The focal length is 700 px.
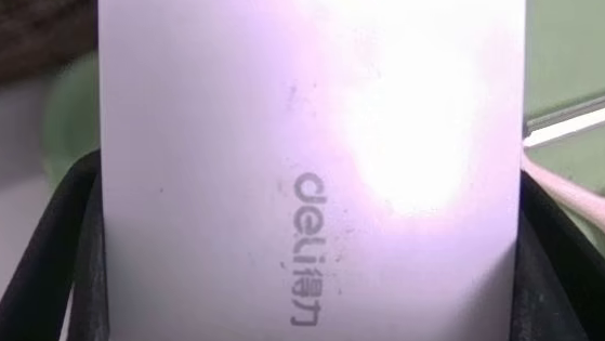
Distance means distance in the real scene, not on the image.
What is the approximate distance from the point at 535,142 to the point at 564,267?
0.203m

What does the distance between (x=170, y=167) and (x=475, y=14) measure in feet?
0.172

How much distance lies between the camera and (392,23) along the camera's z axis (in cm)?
10.8

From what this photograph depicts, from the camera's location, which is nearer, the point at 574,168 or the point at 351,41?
the point at 351,41

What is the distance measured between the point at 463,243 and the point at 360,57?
0.109ft

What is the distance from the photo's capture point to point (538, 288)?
10.5 cm

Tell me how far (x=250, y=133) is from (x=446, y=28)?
34mm

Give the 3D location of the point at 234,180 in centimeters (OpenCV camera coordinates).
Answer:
(-1.1, 0.2, 11.0)

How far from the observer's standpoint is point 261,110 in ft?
0.356

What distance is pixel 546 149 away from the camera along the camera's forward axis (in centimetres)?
30.1

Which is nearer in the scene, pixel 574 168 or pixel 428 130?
pixel 428 130

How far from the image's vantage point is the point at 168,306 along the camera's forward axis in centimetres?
11.3

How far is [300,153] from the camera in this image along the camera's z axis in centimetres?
10.9

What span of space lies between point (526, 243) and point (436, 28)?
0.118ft

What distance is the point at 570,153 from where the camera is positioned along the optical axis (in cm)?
30.0

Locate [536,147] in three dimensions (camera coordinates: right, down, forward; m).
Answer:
(0.097, -0.009, 0.302)

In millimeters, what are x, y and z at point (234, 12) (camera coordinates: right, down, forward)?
(-11, -24, 107)

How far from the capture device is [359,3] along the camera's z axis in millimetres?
108

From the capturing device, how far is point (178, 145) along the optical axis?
109 millimetres

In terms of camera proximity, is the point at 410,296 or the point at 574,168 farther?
the point at 574,168

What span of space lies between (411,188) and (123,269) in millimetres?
48
